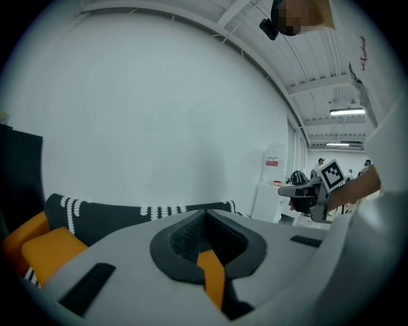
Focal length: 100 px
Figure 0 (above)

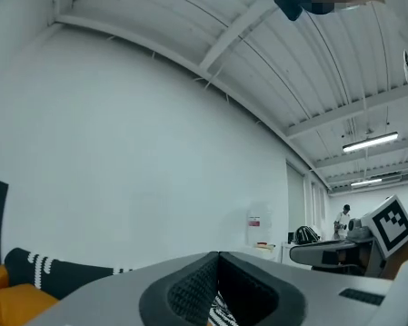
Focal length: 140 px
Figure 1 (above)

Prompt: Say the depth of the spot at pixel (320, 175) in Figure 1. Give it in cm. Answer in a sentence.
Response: The spot at pixel (320, 175) in Figure 1 sits 354.1 centimetres from the camera.

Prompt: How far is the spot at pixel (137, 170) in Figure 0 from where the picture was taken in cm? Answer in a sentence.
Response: Measured from the camera, the spot at pixel (137, 170) in Figure 0 is 53.7 centimetres away.

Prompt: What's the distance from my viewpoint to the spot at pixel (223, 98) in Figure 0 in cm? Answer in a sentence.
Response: Seen from the camera, the spot at pixel (223, 98) in Figure 0 lies at a depth of 83.4 centimetres.

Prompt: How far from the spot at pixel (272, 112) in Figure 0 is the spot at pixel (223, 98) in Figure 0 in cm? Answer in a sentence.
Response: The spot at pixel (272, 112) in Figure 0 lies at a distance from the spot at pixel (223, 98) in Figure 0 of about 111.7 centimetres.

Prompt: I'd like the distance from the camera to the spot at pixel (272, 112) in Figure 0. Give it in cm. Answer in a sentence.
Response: The estimated depth of the spot at pixel (272, 112) in Figure 0 from the camera is 134.5 centimetres.

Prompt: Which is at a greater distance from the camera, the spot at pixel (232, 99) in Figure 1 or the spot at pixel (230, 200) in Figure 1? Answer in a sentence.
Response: Comparing the spot at pixel (232, 99) in Figure 1 with the spot at pixel (230, 200) in Figure 1, the object at greater depth is the spot at pixel (232, 99) in Figure 1.

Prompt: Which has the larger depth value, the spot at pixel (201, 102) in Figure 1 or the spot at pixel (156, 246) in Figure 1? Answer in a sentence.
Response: Measured from the camera, the farther of the spot at pixel (201, 102) in Figure 1 and the spot at pixel (156, 246) in Figure 1 is the spot at pixel (201, 102) in Figure 1.

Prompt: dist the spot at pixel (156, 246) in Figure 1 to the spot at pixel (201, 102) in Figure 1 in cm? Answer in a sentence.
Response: The 3D distance between the spot at pixel (156, 246) in Figure 1 and the spot at pixel (201, 102) in Figure 1 comes to 157.7 centimetres.

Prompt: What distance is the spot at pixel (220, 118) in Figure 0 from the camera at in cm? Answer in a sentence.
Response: The spot at pixel (220, 118) in Figure 0 sits 82.4 centimetres from the camera.

